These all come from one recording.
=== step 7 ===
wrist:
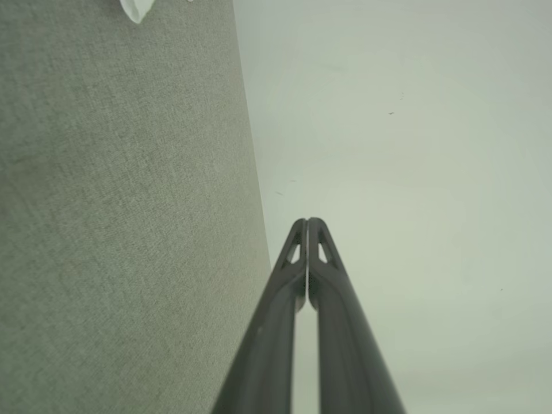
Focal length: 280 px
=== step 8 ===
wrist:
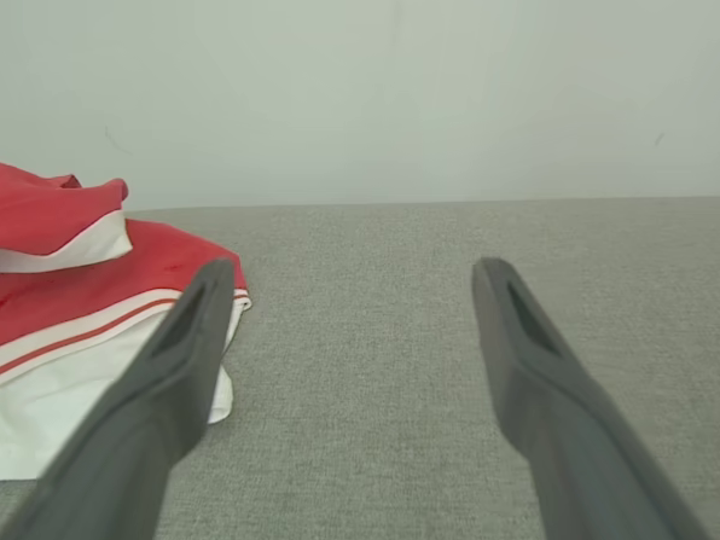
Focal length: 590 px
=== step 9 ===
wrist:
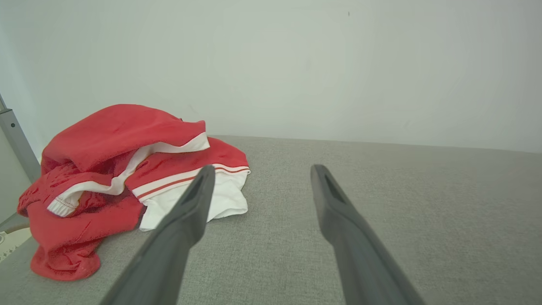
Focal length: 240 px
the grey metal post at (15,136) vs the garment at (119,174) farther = The grey metal post.
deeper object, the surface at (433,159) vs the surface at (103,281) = The surface at (433,159).
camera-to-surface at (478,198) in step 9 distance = 30.9 cm.
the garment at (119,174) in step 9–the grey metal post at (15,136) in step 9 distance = 72.5 cm.
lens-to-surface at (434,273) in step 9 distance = 21.5 cm.
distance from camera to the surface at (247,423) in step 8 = 27.1 cm.
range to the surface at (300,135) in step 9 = 67.3 cm.
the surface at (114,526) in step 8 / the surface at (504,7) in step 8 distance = 59.9 cm.
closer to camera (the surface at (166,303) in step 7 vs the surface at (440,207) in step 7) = The surface at (166,303) in step 7.
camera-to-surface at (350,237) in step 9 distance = 7.5 cm.
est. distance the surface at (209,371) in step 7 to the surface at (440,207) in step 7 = 54.7 cm.
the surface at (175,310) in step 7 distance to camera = 23.1 cm.
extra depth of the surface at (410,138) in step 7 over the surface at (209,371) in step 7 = 27.0 cm.
